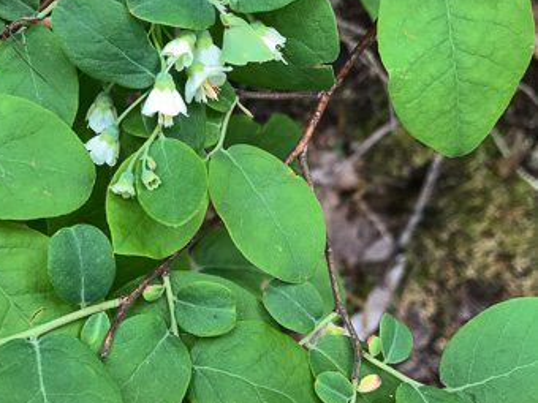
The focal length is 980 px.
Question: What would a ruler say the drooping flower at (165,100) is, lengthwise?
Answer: 1.3 cm

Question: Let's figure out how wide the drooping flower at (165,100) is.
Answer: 0.9 cm

